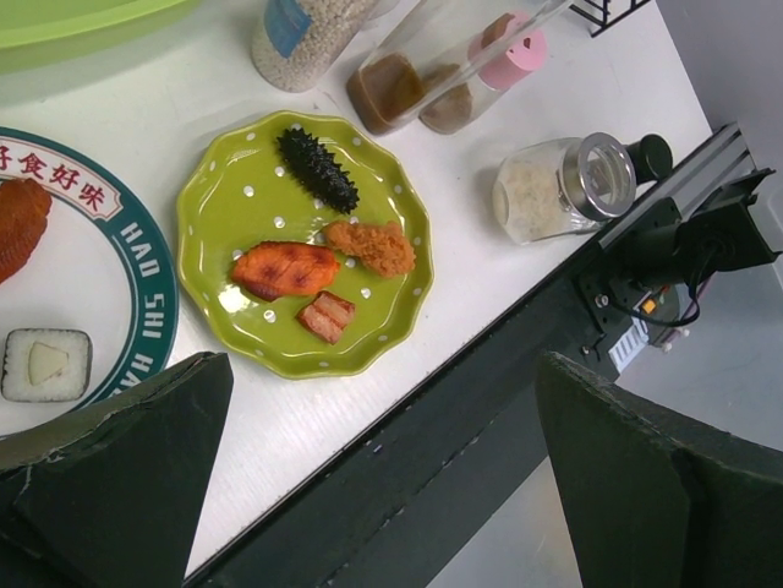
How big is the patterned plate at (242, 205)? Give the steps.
Physical span ≈ 19.0 cm
Edges: (302, 114), (308, 376)
Apparent span = √((308 - 302)² + (376 - 114)²) = 262 px
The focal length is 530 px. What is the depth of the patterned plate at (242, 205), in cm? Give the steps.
Depth = focal length × physical span / apparent span = 530 × 19.0 / 262 = 38.4 cm
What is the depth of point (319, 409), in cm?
39.6
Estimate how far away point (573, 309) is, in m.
0.532
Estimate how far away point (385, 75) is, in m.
0.396
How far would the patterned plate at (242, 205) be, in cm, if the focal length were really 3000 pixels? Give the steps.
Depth = focal length × physical span / apparent span = 3000 × 19.0 / 262 = 217.6 cm
